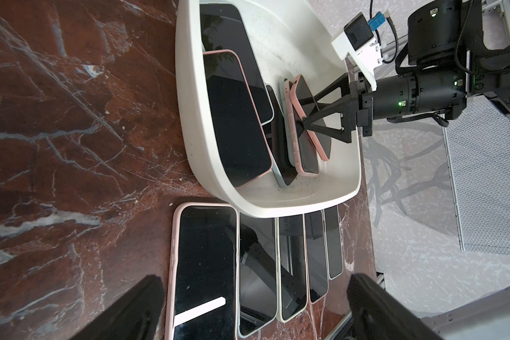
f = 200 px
Question: Looking down the gripper's axis, how far ahead of the tips is the pink-cased phone at (x=173, y=258)?
A: 6.6 centimeters B: 4.0 centimeters C: 2.4 centimeters D: 10.9 centimeters
Answer: A: 6.6 centimeters

Question: Is the pink-cased phone at (x=173, y=258) leftwards compared to the claw?
A: No B: Yes
Answer: B: Yes

